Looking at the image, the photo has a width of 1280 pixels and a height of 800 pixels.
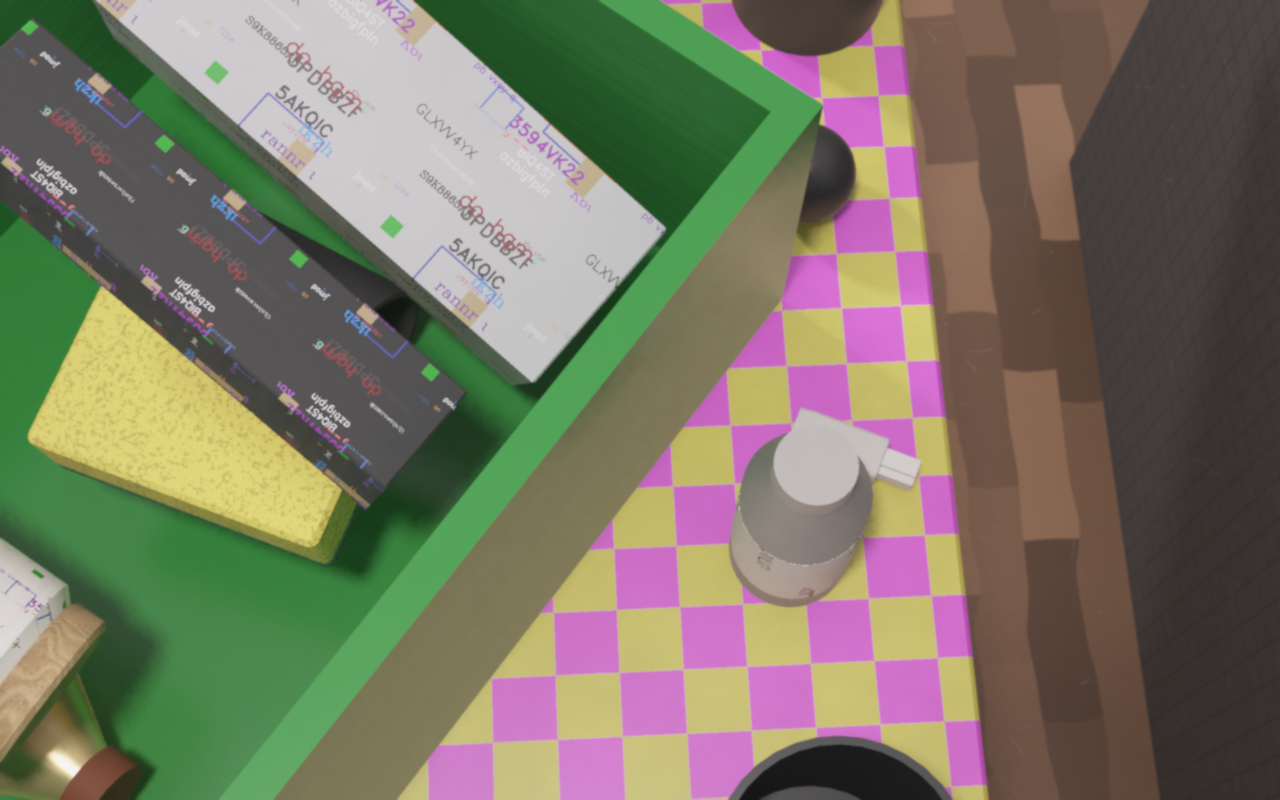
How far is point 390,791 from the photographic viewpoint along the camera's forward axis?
695 millimetres

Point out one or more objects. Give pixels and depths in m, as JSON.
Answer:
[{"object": "box", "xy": [211, 271], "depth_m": 0.611}]

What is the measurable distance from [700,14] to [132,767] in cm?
41.0

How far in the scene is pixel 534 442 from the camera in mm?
588

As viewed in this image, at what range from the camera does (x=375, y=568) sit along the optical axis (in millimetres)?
745

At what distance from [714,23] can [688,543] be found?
0.245 meters

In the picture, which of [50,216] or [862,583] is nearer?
[50,216]

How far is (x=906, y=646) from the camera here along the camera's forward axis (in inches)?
29.12

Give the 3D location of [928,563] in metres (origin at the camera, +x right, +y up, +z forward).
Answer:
(0.118, -0.067, 0.752)

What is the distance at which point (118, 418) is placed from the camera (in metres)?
0.657

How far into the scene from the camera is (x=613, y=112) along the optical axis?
712 mm

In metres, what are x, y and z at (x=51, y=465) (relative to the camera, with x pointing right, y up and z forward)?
(-0.243, -0.027, 0.758)

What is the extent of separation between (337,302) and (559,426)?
9.3cm

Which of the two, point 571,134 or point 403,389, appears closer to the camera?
point 403,389

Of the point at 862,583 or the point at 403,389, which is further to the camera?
the point at 862,583

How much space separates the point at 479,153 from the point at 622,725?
234 mm

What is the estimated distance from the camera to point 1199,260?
4.077 ft

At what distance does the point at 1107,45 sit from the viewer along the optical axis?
1.604 metres
